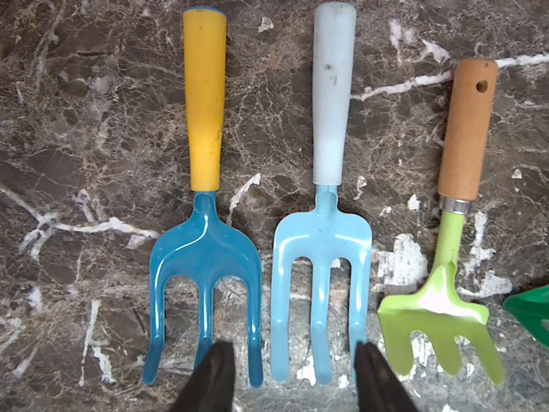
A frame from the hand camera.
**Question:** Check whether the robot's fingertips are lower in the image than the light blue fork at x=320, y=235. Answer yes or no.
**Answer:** Yes.

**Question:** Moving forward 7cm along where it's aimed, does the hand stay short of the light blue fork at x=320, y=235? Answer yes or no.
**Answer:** yes

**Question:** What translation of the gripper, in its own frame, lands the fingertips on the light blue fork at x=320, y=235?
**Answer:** The gripper should go 0.7in to the right, 1.9in down and 4.5in forward.

